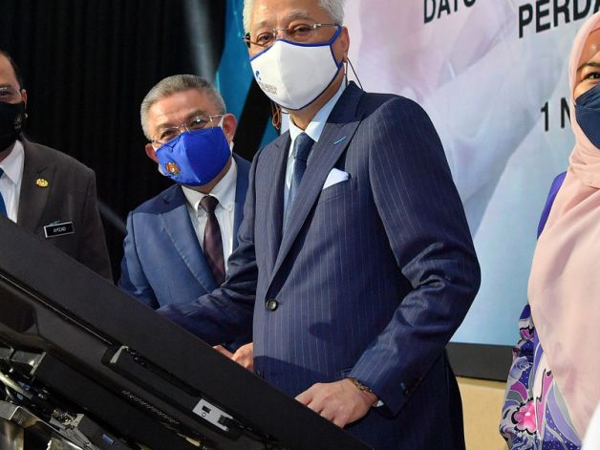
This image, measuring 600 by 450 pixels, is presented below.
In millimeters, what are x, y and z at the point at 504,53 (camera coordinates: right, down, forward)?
(762, -637, 3060)

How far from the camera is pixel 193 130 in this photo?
2.41m

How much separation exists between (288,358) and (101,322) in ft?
2.05

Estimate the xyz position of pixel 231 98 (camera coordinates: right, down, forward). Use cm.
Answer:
(-47, -87, 557)

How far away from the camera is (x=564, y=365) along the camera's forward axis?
139 centimetres

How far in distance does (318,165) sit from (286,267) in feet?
0.66

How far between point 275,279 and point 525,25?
190 centimetres

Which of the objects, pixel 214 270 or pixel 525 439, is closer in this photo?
pixel 525 439

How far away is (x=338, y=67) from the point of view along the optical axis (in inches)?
65.5

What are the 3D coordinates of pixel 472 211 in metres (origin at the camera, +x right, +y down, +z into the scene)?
(0.68, -0.05, 3.21)

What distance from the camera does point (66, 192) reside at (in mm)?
2279

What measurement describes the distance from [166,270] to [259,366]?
83 cm

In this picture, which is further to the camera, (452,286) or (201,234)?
(201,234)

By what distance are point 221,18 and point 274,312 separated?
478cm

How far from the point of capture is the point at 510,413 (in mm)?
1574

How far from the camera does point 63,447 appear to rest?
3.98 ft

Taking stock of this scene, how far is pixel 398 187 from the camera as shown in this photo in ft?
4.62

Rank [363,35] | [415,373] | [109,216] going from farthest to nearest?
1. [109,216]
2. [363,35]
3. [415,373]

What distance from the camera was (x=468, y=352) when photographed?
10.3 ft

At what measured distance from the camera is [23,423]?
115cm

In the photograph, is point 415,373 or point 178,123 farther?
point 178,123

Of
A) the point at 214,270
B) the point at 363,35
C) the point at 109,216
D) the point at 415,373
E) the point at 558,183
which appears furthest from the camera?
the point at 109,216

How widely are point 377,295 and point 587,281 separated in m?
0.36
